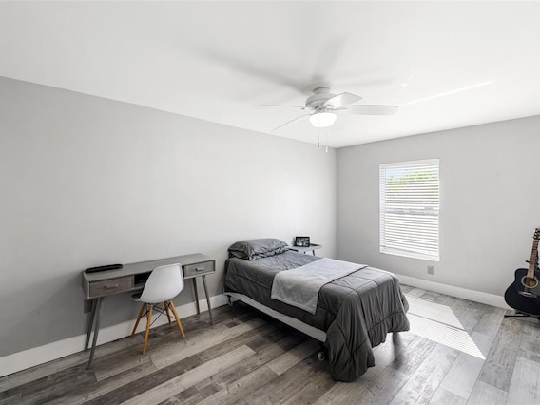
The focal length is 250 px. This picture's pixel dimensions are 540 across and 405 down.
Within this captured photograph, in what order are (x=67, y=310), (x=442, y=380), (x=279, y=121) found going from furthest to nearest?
(x=279, y=121), (x=67, y=310), (x=442, y=380)

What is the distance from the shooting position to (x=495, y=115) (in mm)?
3181

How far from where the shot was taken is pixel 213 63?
198 cm

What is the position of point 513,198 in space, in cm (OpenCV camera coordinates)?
(319, -6, 330)

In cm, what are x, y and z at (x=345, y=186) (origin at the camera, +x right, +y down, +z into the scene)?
(153, -32, 513)

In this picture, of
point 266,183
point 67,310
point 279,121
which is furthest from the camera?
point 266,183

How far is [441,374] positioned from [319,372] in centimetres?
102

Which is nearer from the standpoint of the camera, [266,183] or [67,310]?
[67,310]

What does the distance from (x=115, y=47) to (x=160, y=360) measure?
8.63 feet

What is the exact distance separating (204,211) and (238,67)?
1.94 metres

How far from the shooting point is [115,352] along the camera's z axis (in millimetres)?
2479

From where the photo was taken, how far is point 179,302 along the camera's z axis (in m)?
3.16

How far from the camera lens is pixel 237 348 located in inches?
99.4

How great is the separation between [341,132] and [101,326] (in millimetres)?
3986

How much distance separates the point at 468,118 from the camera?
3.29 m

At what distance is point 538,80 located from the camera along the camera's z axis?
88.5 inches

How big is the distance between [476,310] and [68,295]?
15.7ft

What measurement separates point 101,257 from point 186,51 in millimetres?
2181

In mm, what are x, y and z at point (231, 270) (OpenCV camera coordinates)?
(-524, 913, 3392)

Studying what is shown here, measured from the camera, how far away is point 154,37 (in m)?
1.67

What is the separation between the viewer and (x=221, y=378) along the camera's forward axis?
2106 mm

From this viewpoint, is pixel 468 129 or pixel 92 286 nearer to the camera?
pixel 92 286

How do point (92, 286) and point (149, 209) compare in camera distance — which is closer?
point (92, 286)
